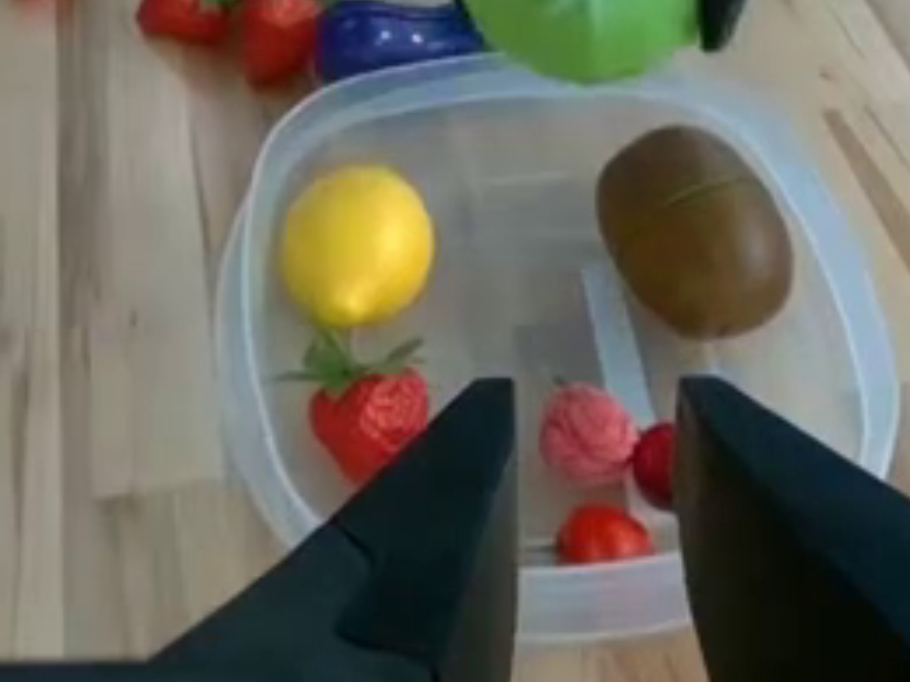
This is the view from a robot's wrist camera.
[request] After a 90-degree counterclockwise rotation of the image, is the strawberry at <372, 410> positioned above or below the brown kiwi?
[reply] below
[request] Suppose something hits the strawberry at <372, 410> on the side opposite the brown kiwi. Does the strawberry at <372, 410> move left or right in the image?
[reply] right
